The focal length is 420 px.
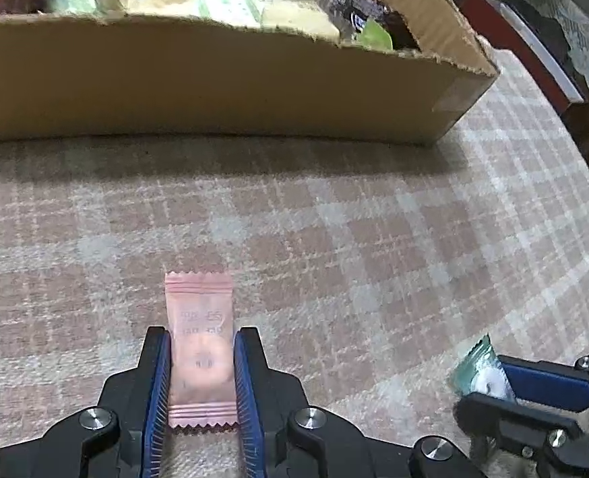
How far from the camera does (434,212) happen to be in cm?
21.0

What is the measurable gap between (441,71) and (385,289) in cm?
9.6

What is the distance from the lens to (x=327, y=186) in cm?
18.6

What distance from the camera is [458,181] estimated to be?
0.233 meters

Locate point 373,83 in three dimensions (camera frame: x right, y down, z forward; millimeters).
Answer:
(34, -62, 160)

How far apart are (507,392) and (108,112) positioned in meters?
0.204

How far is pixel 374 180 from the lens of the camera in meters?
0.201

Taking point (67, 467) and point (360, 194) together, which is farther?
point (360, 194)

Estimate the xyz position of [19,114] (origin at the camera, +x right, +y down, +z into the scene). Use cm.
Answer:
(-9.6, -4.5, 11.9)

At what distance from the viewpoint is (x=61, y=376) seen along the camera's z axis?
108 mm

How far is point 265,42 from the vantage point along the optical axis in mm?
123

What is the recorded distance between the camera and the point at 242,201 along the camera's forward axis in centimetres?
16.4

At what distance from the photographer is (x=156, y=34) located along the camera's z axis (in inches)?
4.21

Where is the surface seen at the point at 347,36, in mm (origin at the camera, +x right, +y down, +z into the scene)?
(30, -97, 184)

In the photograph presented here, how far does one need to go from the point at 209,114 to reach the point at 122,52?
0.049 m

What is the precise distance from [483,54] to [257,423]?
0.209 m

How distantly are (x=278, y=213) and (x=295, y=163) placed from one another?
0.098 ft

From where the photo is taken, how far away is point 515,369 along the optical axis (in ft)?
0.528

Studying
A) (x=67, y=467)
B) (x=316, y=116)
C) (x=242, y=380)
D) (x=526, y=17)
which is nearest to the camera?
(x=67, y=467)

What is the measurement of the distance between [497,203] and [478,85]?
8.8 cm

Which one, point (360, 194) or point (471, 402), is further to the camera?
point (360, 194)

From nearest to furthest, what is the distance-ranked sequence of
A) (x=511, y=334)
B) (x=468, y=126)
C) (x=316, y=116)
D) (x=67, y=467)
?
(x=67, y=467), (x=316, y=116), (x=511, y=334), (x=468, y=126)

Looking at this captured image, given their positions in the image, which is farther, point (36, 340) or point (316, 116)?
point (316, 116)
